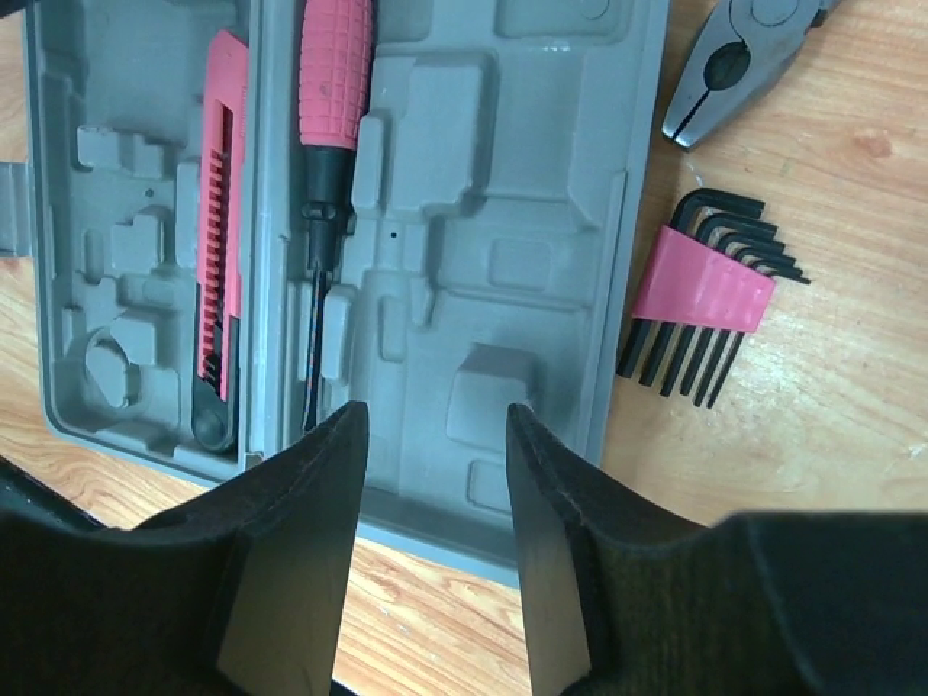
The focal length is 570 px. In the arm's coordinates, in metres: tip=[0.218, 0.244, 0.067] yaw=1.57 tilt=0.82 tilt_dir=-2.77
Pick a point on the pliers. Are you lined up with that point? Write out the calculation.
Pliers: pixel (748, 42)
Where the gripper would land if it went straight down: (481, 392)
Gap right in the picture ≈ 0.073 m
Gap up in the picture ≈ 0.096 m
Picture right, in the arm's axes = (cos(yaw), sin(yaw)) = (cos(1.57), sin(1.57)) = (0.001, 1.000)
Picture up, in the arm's axes = (-sin(yaw), cos(yaw)) = (-1.000, 0.001)
Move = gap right · picture right + gap up · picture up = 0.073 · (0.001, 1.000) + 0.096 · (-1.000, 0.001) = (-0.096, 0.073) m
Target = tip + move = (0.218, 0.244) + (-0.096, 0.073) = (0.122, 0.317) m
Distance to move = √((-0.096)² + 0.073²) = 0.121 m
Lined up (within 0.02 m)? 0.121 ≥ 0.02, so no
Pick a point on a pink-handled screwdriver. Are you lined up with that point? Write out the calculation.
Pink-handled screwdriver: pixel (337, 42)
Where the gripper would land if it went straight down: (481, 392)
Gap right in the picture ≈ -0.045 m
Gap up in the picture ≈ 0.111 m
Picture right, in the arm's axes = (cos(yaw), sin(yaw)) = (cos(1.57), sin(1.57)) = (0.001, 1.000)
Picture up, in the arm's axes = (-sin(yaw), cos(yaw)) = (-1.000, 0.001)
Move = gap right · picture right + gap up · picture up = -0.045 · (0.001, 1.000) + 0.111 · (-1.000, 0.001) = (-0.111, -0.045) m
Target = tip + move = (0.218, 0.244) + (-0.111, -0.045) = (0.107, 0.199) m
Distance to move = √((-0.111)² + (-0.045)²) = 0.120 m
Lined up (within 0.02 m)? 0.120 ≥ 0.02, so no
